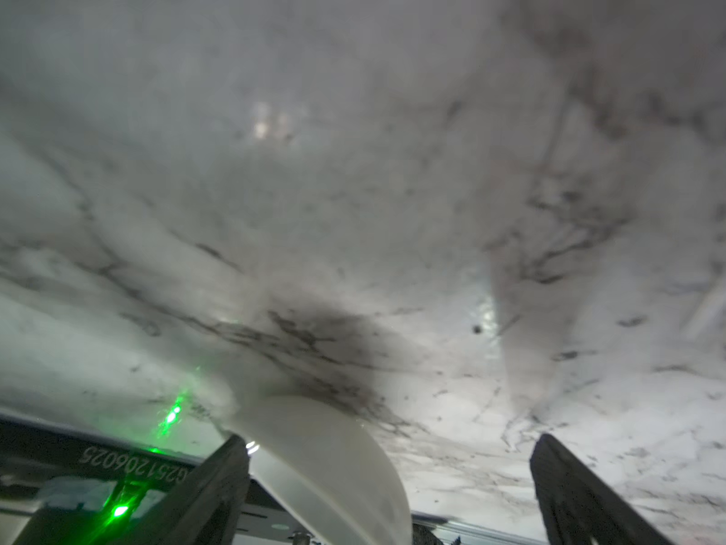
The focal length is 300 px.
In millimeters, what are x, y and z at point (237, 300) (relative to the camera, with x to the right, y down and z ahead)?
(-29, 6, 74)

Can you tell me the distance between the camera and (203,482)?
79 millimetres

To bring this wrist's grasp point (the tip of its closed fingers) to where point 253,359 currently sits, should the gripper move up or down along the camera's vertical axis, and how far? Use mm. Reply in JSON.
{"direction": "up", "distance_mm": 30}

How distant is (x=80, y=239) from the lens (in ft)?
0.221

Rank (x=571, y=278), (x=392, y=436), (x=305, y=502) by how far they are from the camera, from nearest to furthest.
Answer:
(x=571, y=278)
(x=392, y=436)
(x=305, y=502)

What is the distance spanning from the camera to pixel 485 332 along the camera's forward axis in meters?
0.072

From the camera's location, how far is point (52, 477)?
0.413ft

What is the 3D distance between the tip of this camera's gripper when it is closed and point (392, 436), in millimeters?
20

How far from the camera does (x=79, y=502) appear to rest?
12.6 cm

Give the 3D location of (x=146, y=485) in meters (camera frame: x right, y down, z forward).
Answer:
(-0.095, 0.088, 0.140)

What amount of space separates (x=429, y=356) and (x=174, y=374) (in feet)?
0.256

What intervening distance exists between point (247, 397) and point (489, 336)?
0.078m

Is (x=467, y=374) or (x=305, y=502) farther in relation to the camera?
(x=305, y=502)

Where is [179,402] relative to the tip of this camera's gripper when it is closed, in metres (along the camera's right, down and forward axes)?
(-0.069, -0.011, 0.016)

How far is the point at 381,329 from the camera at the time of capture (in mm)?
75

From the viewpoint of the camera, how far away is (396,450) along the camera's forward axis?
0.119m

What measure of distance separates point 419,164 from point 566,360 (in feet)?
0.210

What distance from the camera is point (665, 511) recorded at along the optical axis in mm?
140

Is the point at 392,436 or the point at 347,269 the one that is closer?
the point at 347,269

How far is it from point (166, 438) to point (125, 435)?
0.021 m

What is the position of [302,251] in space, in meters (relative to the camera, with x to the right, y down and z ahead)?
(-0.012, -0.004, 0.063)

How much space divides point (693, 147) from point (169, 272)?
9.8cm

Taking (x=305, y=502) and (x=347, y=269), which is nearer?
(x=347, y=269)

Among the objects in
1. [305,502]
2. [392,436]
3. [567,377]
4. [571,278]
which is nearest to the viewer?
[571,278]

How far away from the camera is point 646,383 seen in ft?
0.256

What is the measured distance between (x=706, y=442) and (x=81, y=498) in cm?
23.4

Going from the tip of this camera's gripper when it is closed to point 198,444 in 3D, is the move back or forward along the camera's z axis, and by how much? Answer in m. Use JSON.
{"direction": "forward", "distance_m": 0.040}
